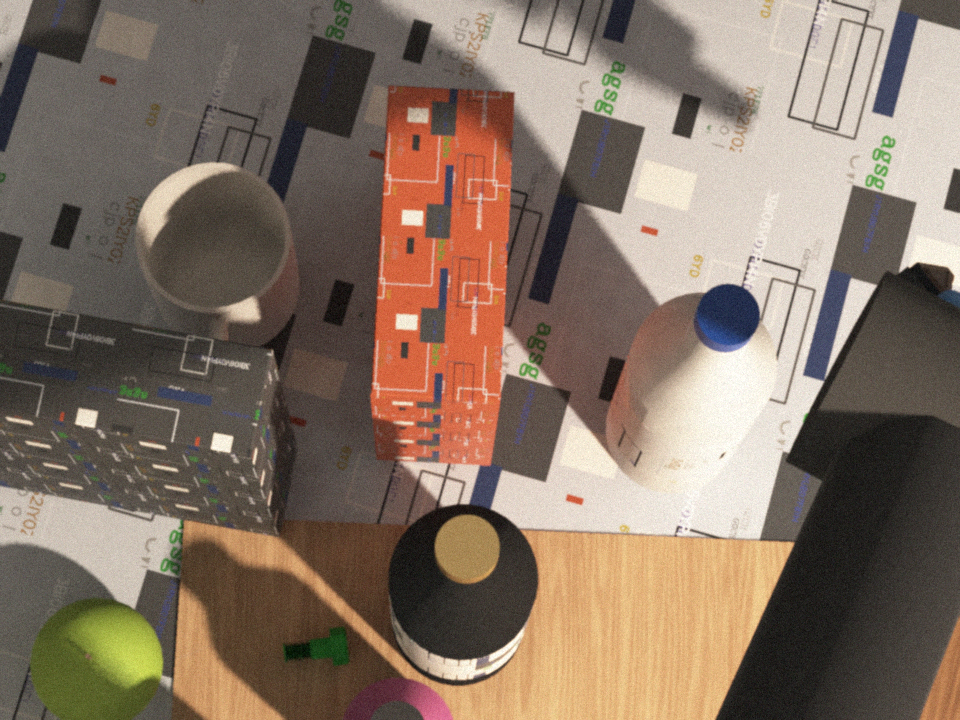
1. Distance from the box @ [441, 274] to the point at [637, 419] (feet)? Return JSON.
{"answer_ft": 0.4}
2. Which of the mug @ [219, 254] and the bottle @ [461, 593] is at the greater distance from the camera? Return JSON.
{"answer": "mug"}
3. How far off is the box @ [441, 274] from whoever took this picture (feet)? Return JSON.
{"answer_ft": 4.6}
4. Checking: how far is the point at [260, 271] from my camera right now (feet)? Return JSON.
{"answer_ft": 5.2}
5. Measure the mug @ [219, 254] to the bottle @ [461, 593], straight line. (in feet) Return JSON.
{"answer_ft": 1.2}
6. The point at [383, 562] — depth (feet)? Return JSON.
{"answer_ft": 5.1}
7. Distance of the point at [129, 671] from the lens (feet)? Return JSON.
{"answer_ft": 4.8}
